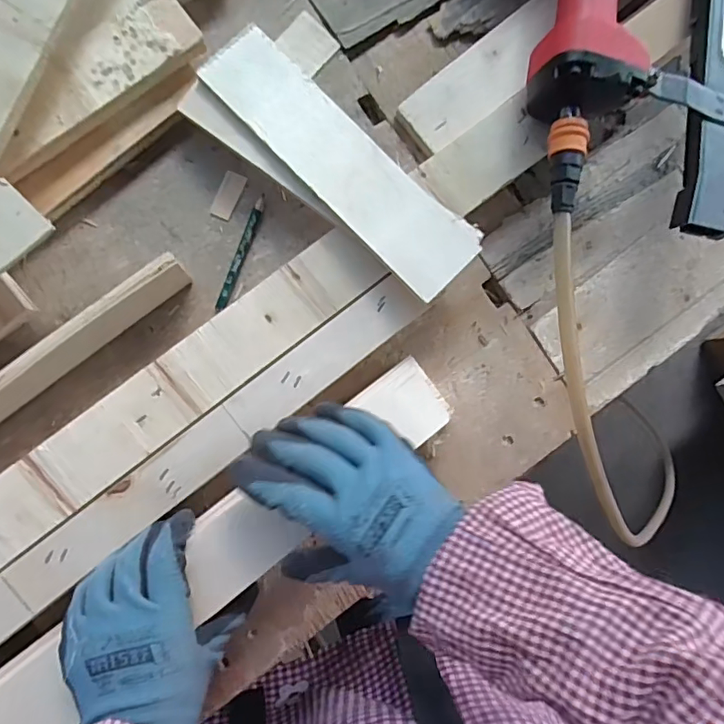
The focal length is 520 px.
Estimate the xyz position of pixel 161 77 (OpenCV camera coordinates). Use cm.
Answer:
(-14.3, -20.2, 37.1)

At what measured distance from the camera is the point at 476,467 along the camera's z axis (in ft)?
1.392

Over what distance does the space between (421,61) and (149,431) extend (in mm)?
362

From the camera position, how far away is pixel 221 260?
40.2cm

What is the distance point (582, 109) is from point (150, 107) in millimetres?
309

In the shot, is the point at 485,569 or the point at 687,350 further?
the point at 687,350

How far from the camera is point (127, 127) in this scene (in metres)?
0.376

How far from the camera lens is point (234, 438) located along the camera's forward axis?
1.213 ft

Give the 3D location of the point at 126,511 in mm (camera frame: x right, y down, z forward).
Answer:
(-162, 103, 358)

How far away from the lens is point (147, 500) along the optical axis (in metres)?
0.360

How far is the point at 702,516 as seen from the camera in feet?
3.632

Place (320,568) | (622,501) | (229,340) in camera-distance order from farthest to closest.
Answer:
(622,501) → (229,340) → (320,568)

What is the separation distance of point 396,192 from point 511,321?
14.6 cm

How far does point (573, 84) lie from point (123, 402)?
376mm

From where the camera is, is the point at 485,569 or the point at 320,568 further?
the point at 320,568

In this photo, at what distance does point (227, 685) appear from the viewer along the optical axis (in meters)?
0.397

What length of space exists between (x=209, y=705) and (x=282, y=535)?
143mm

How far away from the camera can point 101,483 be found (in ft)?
1.159

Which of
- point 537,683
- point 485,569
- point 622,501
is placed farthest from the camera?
point 622,501

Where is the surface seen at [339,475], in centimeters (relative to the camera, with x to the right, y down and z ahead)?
(-1.3, 6.8, 31.3)

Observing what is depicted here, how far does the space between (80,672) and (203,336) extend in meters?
0.217

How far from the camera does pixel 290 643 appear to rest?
0.405 metres
